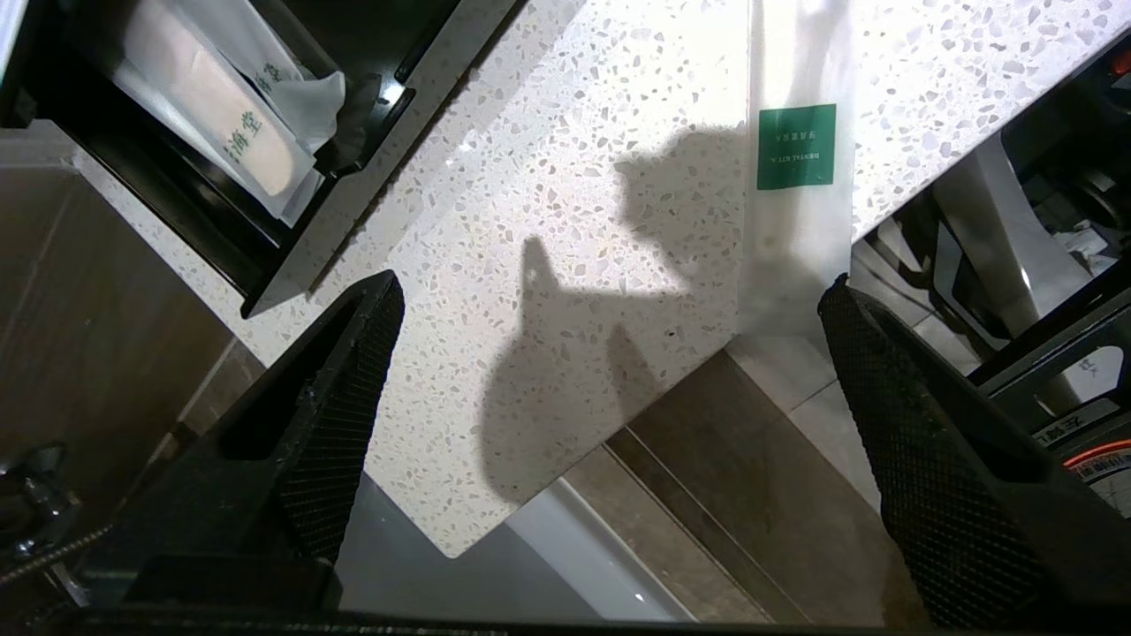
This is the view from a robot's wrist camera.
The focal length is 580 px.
- Ignore everything else; how wide is the green label near (794,150)?
- 27 millimeters.
- Of the speckled counter near (548,222) and the green label near (794,150), which lies nearer to the camera?
- The green label.
- Please compute the straight-line distance between the green label near (794,150) and the speckled counter near (548,222).
- 102 millimeters.
